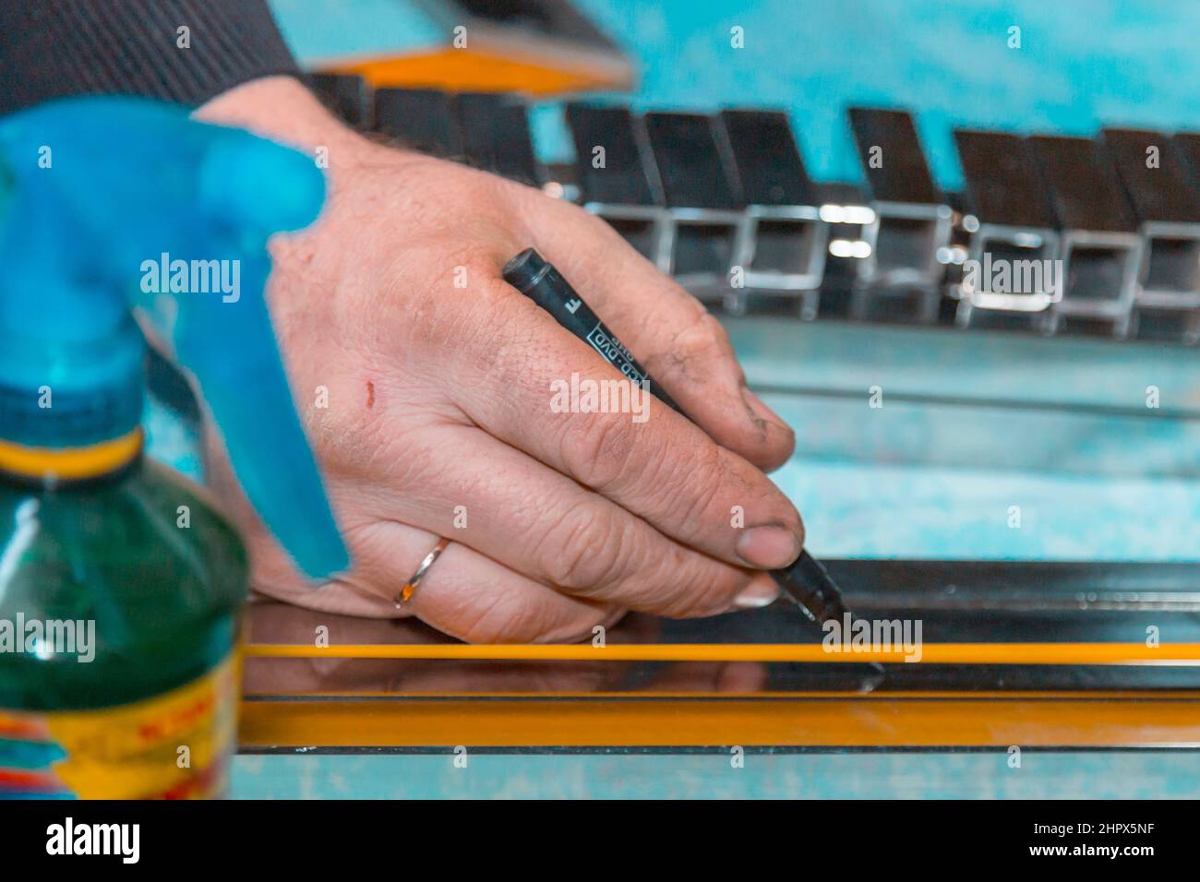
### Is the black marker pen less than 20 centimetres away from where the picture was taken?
No

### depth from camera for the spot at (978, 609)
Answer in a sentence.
The spot at (978, 609) is at a depth of 51.7 centimetres.

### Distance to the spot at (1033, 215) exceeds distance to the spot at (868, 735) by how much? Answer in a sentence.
Behind the spot at (868, 735), at a greater camera distance, sits the spot at (1033, 215), by 16.5 centimetres.

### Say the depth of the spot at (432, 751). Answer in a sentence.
Along the camera's viewing axis, the spot at (432, 751) is 45.0 centimetres out.

